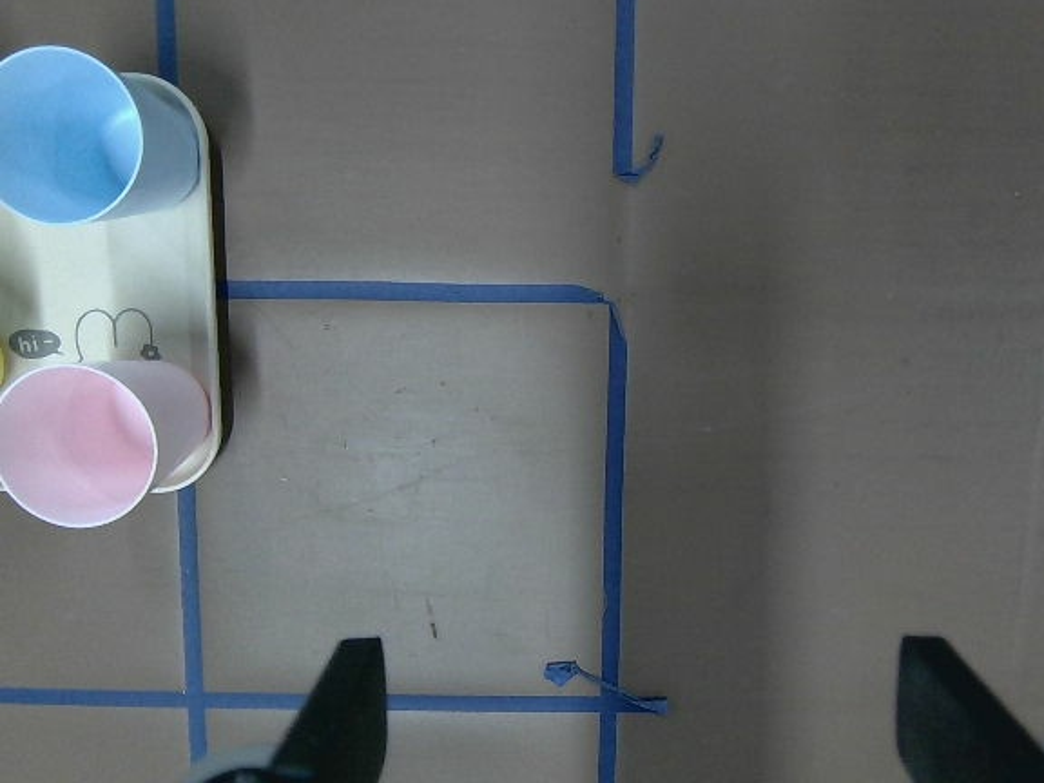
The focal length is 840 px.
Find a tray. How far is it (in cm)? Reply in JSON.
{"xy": [118, 289], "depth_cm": 45.8}
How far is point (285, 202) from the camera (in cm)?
45.2
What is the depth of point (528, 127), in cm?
44.7
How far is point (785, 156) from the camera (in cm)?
45.1
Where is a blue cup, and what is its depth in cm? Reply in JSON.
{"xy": [98, 144], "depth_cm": 44.2}
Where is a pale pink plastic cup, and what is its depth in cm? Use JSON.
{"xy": [91, 434], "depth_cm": 44.2}
